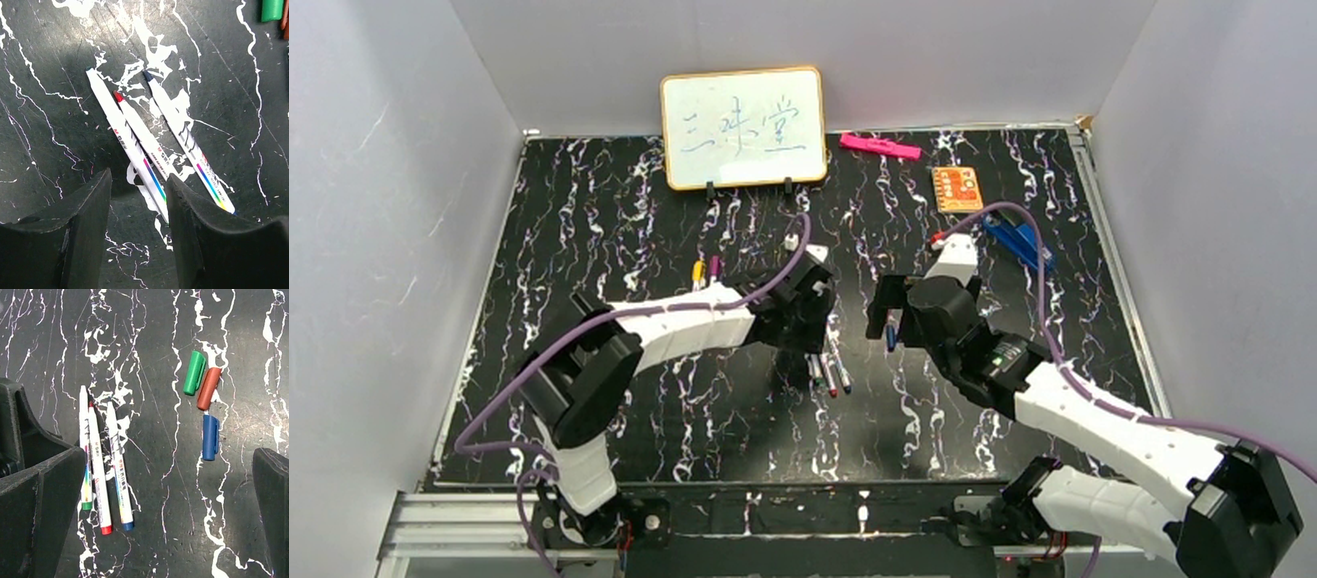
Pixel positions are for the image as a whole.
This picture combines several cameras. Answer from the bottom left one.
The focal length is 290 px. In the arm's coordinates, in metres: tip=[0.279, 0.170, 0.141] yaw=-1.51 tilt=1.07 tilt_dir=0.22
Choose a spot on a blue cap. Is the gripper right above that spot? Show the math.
Blue cap: pixel (210, 437)
Going straight down, the gripper lands at: (206, 459)
Error right in the image ≈ 0.004 m
Error up in the image ≈ 0.020 m
Image right, in the arm's axes = (cos(yaw), sin(yaw)) = (cos(-1.51), sin(-1.51)) = (0.061, -0.998)
Image up, in the arm's axes = (-sin(yaw), cos(yaw)) = (0.998, 0.061)
Move = error right × image right + error up × image up = 0.004 × (0.061, -0.998) + 0.020 × (0.998, 0.061) = (0.020, -0.003) m
Goal = tip + move = (0.279, 0.170) + (0.020, -0.003) = (0.299, 0.167) m
Length of the move = √(0.020² + (-0.003)²) = 0.02022 m
Lined up (within 0.02 m)? 0.02022 ≥ 0.02, so no
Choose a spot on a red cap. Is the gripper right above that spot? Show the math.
Red cap: pixel (207, 387)
Going straight down, the gripper lands at: (206, 459)
Error right in the image ≈ 0.002 m
Error up in the image ≈ 0.066 m
Image right, in the arm's axes = (cos(yaw), sin(yaw)) = (cos(-1.51), sin(-1.51)) = (0.061, -0.998)
Image up, in the arm's axes = (-sin(yaw), cos(yaw)) = (0.998, 0.061)
Move = error right × image right + error up × image up = 0.002 × (0.061, -0.998) + 0.066 × (0.998, 0.061) = (0.066, 0.002) m
Goal = tip + move = (0.279, 0.170) + (0.066, 0.002) = (0.345, 0.172) m
Length of the move = √(0.066² + 0.002²) = 0.066 m
Lined up (within 0.02 m)? 0.066 ≥ 0.02, so no
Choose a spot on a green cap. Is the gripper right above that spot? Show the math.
Green cap: pixel (195, 372)
Going straight down, the gripper lands at: (206, 459)
Error right in the image ≈ -0.009 m
Error up in the image ≈ 0.083 m
Image right, in the arm's axes = (cos(yaw), sin(yaw)) = (cos(-1.51), sin(-1.51)) = (0.061, -0.998)
Image up, in the arm's axes = (-sin(yaw), cos(yaw)) = (0.998, 0.061)
Move = error right × image right + error up × image up = -0.009 × (0.061, -0.998) + 0.083 × (0.998, 0.061) = (0.082, 0.014) m
Goal = tip + move = (0.279, 0.170) + (0.082, 0.014) = (0.361, 0.184) m
Length of the move = √(0.082² + 0.014²) = 0.083 m
Lined up (within 0.02 m)? 0.083 ≥ 0.02, so no
